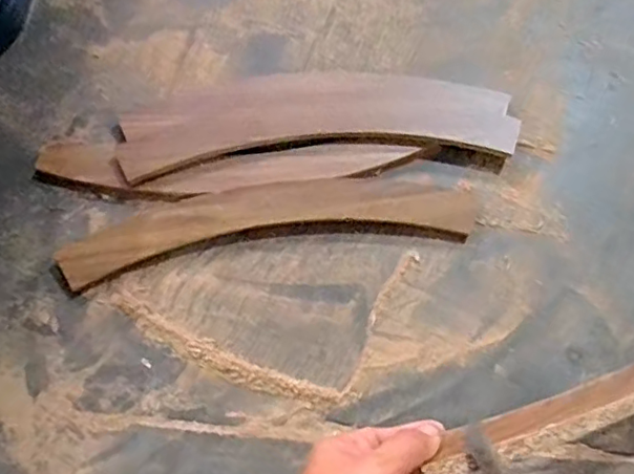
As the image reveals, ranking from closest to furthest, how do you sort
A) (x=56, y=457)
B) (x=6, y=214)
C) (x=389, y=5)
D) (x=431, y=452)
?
(x=431, y=452), (x=56, y=457), (x=6, y=214), (x=389, y=5)

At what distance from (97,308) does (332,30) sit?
16.91 inches

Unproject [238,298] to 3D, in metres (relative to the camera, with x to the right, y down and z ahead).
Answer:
(-0.082, 0.064, 0.641)

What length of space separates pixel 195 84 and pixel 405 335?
38.2cm

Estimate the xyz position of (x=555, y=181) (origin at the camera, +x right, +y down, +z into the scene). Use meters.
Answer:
(0.271, -0.062, 0.692)

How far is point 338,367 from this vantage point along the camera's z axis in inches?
24.32

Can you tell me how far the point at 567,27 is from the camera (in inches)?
29.58

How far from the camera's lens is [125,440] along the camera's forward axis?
59.6 cm

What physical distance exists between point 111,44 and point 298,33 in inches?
9.10

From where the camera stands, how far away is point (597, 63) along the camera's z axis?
0.735m

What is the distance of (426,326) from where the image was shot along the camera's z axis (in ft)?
2.072

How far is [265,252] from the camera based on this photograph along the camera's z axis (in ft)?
2.161

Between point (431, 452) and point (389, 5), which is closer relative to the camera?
point (431, 452)

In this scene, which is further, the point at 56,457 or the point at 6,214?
the point at 6,214

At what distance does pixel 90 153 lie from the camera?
693 millimetres

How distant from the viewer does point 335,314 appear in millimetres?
637

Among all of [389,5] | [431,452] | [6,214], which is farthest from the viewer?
[389,5]

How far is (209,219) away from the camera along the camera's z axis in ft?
2.160

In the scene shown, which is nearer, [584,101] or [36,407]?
[36,407]

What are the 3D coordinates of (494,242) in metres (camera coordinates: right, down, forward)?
(0.193, 0.006, 0.661)

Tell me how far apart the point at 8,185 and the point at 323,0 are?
43.7 cm

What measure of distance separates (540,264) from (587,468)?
0.675 ft

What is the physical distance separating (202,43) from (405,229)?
13.53 inches
